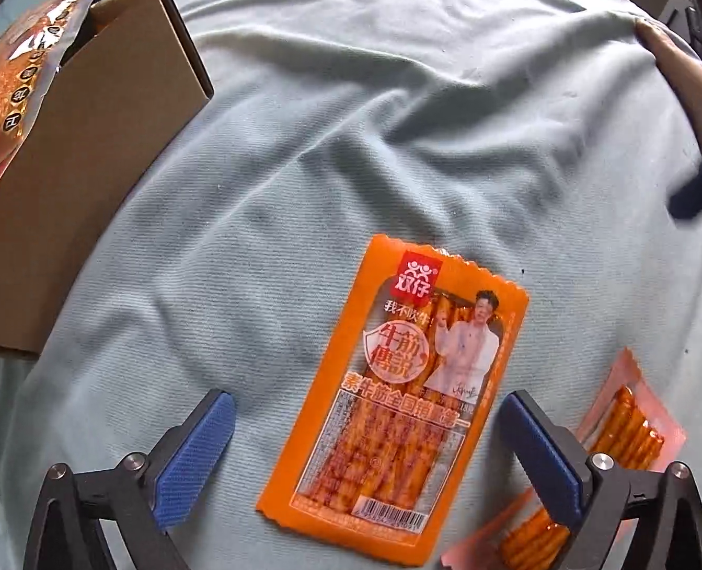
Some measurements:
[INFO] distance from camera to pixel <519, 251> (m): 0.12
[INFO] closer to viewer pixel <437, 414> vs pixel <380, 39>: pixel <437, 414>
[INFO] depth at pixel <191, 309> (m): 0.12
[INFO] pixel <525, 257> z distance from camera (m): 0.12
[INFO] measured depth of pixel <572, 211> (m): 0.13
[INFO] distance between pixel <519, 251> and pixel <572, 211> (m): 0.04
